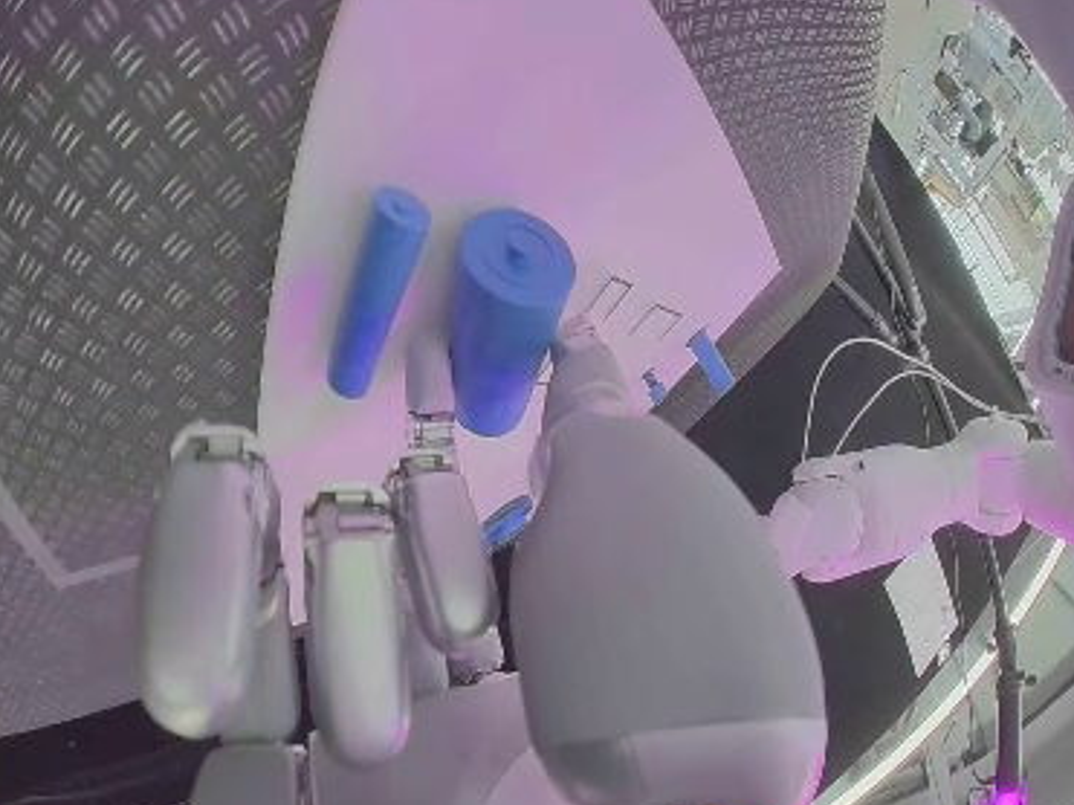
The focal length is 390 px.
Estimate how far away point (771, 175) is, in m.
0.175
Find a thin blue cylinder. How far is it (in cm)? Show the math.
Location: (377, 291)
Opposite edges: (347, 398), (408, 193)
Size in the image = √((408 − 347)² + (398 − 193)²) = 214 px
Real size ≈ 5.0 cm
Depth = focal length × real size / size in the image = 390 × 5.0 / 214 = 9.1 cm
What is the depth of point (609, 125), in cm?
10.3
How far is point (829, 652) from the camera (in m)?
0.826
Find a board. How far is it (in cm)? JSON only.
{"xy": [554, 47], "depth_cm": 7.7}
